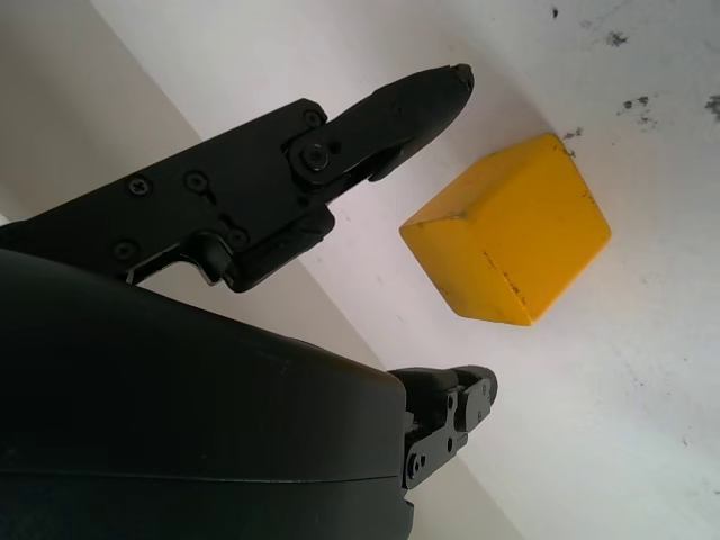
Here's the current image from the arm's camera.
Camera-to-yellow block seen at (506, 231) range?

approx. 0.146 meters

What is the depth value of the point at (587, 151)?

approx. 0.148 meters

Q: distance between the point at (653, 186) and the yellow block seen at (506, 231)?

approx. 0.047 meters

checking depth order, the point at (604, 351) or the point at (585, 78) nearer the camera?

the point at (585, 78)

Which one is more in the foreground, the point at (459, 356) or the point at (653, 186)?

the point at (653, 186)

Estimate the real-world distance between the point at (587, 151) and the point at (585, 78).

approx. 0.025 meters

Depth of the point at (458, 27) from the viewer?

approx. 0.158 meters

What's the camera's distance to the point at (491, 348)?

approx. 0.307 meters

